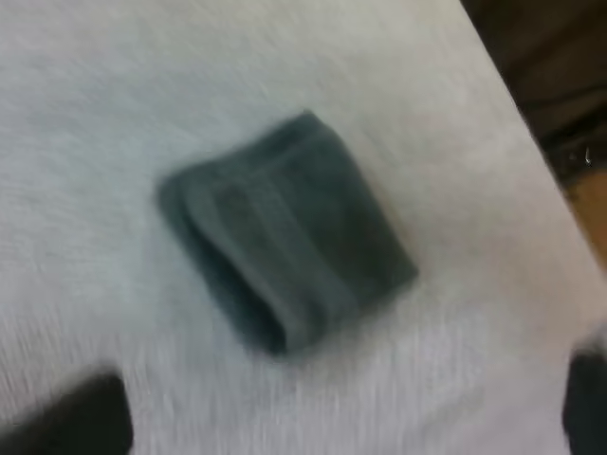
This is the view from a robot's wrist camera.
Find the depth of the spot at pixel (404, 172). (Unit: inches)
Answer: approximately 19.1in
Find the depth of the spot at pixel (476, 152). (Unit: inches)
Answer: approximately 21.7in
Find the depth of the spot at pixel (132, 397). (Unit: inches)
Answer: approximately 12.0in
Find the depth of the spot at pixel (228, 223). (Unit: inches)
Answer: approximately 14.7in
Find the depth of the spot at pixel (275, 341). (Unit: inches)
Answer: approximately 14.2in
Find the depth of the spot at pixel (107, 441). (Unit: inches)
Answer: approximately 3.2in
